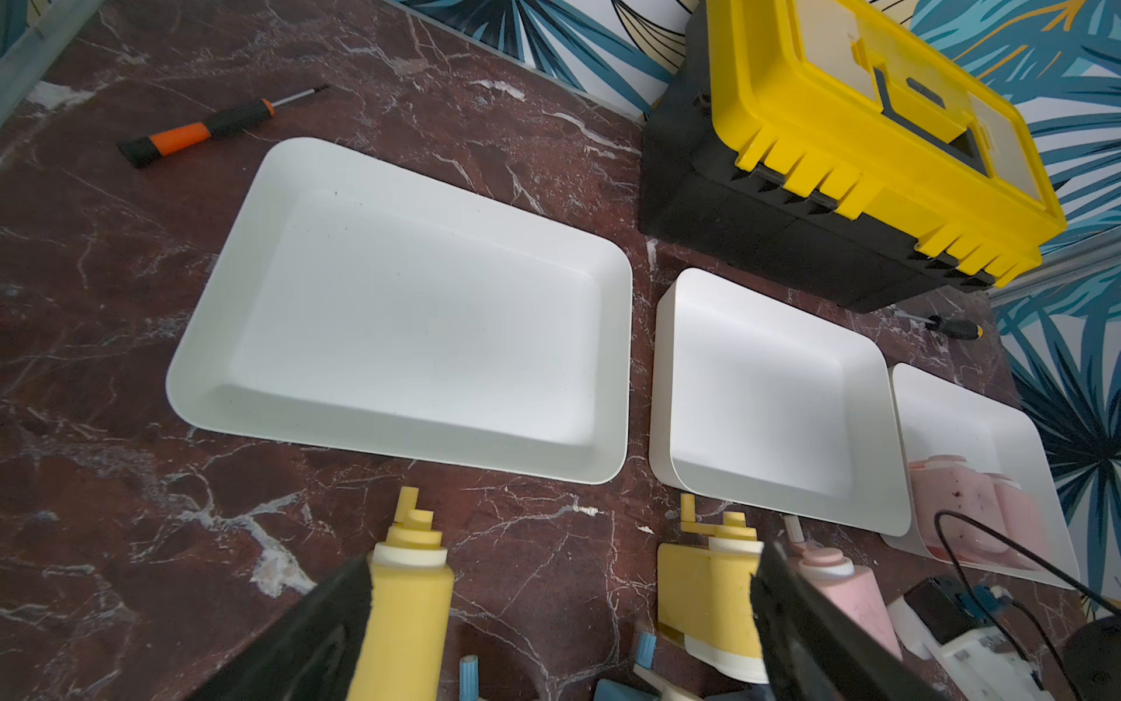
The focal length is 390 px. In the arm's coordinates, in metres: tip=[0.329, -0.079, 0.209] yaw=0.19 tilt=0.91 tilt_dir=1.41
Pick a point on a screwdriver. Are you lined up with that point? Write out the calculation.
Screwdriver: at (227, 122)
Spot straight below the gripper: (444, 532)
Offset right in the image: about -0.177 m
Offset up in the image: about 0.255 m
Image right, in the arm's axes = (cos(yaw), sin(yaw)) = (cos(0.19), sin(0.19)) = (0.982, 0.189)
Image up, in the arm's axes = (-sin(yaw), cos(yaw)) = (-0.189, 0.982)
Move = offset right * image right + offset up * image up = -0.177 * (0.982, 0.189) + 0.255 * (-0.189, 0.982) = (-0.222, 0.217) m
New position = tip + move = (0.329, -0.079) + (-0.222, 0.217) = (0.107, 0.138) m
Distance to move = sqrt((-0.222)^2 + 0.217^2) = 0.310 m
Lined up (within 0.02 m)? 0.310 >= 0.02, so no
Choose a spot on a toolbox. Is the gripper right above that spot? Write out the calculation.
Toolbox: at (838, 164)
Spot straight below the gripper: (444, 532)
Offset right in the image: about 0.233 m
Offset up in the image: about 0.233 m
Image right, in the arm's axes = (cos(yaw), sin(yaw)) = (cos(0.19), sin(0.19)) = (0.982, 0.189)
Image up, in the arm's axes = (-sin(yaw), cos(yaw)) = (-0.189, 0.982)
Move = offset right * image right + offset up * image up = 0.233 * (0.982, 0.189) + 0.233 * (-0.189, 0.982) = (0.185, 0.273) m
New position = tip + move = (0.329, -0.079) + (0.185, 0.273) = (0.514, 0.194) m
Distance to move = sqrt(0.185^2 + 0.273^2) = 0.330 m
Lined up (within 0.02 m)? 0.330 >= 0.02, so no
